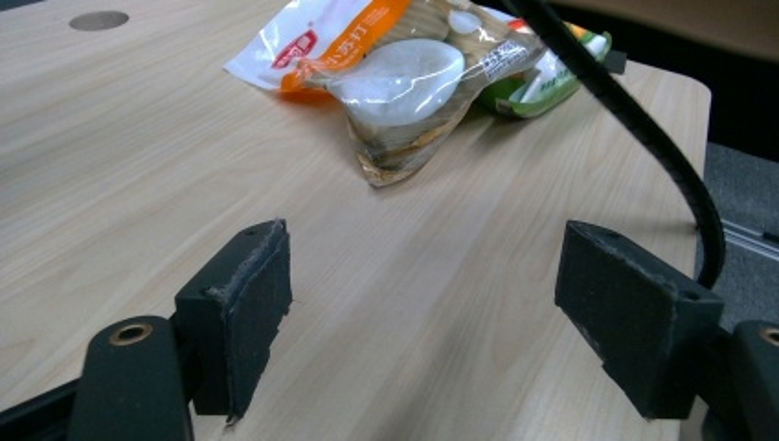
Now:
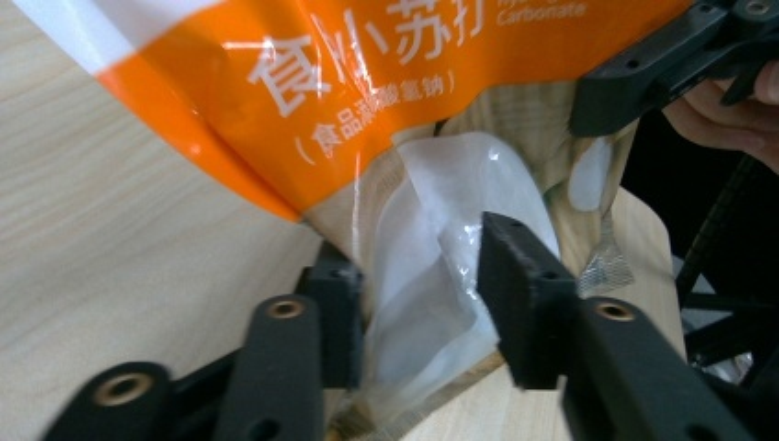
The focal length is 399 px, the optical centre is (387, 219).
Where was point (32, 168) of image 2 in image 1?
[232, 100]
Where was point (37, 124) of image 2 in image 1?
[231, 84]
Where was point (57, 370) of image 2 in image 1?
[253, 164]
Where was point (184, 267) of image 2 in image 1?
[304, 129]
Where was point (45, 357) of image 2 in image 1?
[248, 160]
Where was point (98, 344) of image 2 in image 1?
[268, 156]
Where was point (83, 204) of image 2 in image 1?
[255, 110]
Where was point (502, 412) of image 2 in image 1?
[503, 186]
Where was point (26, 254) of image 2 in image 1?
[235, 129]
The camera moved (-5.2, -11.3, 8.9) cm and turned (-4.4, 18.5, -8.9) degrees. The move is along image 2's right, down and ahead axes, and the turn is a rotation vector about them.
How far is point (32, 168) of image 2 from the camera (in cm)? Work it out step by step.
In image 1: (232, 100)
Lens distortion: small
With the camera's turn undone = (232, 100) rotated by (4.4, -18.5, 8.9) degrees = (78, -3)
Parallax in y = -3 - 168 = -171 px
Pixels from centre = -3 - 219 = -222 px
Depth = (focal length × move down - pixels from centre × move ahead) / parallax = (399 × (-11.3) - (-222) × 8.9) / (-171) = (-4508.7 - (-1975.8)) / (-171) = -2532.9 / (-171) = 14.8 cm
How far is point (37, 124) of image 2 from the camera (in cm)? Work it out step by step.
In image 1: (231, 84)
Lens distortion: small
With the camera's turn undone = (231, 84) rotated by (4.4, -18.5, 8.9) degrees = (79, -23)
Parallax in y = -23 - 124 = -147 px
Pixels from centre = -23 - 219 = -242 px
Depth = (focal length × move down - pixels from centre × move ahead) / parallax = (399 × (-11.3) - (-242) × 8.9) / (-147) = (-4508.7 - (-2153.8)) / (-147) = -2354.9 / (-147) = 16.0 cm
